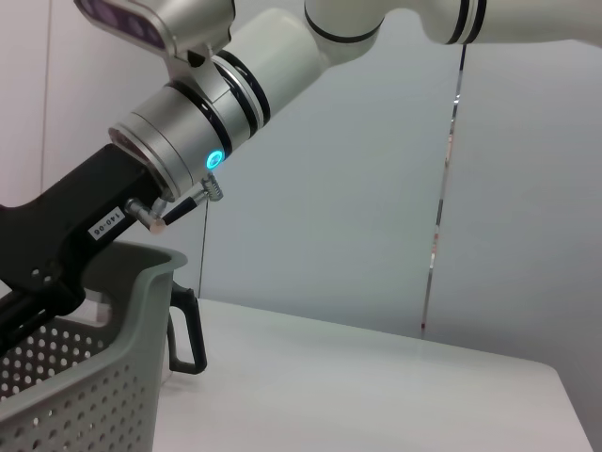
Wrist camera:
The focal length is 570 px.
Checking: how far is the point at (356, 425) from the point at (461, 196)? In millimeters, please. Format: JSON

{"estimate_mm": 465}

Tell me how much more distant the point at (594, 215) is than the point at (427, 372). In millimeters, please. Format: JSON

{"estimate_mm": 130}

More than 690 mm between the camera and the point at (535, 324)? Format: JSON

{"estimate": true}

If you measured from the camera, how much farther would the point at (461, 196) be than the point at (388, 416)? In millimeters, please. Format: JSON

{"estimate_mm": 310}

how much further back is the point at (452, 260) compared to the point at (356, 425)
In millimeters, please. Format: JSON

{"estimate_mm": 348}

